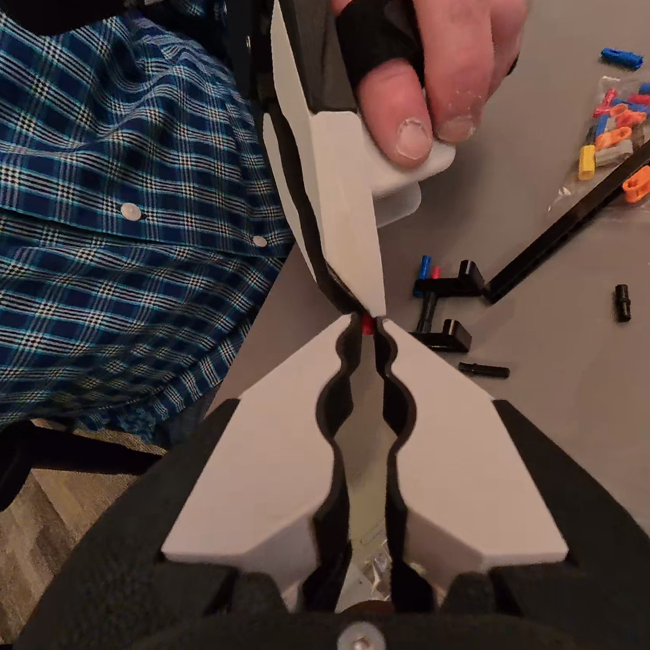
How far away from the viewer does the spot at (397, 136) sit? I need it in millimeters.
144
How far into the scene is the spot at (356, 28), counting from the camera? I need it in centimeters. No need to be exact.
14
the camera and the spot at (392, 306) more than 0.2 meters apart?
Yes.
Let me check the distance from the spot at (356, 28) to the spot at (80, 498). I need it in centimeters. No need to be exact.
182
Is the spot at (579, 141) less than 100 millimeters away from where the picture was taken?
No.
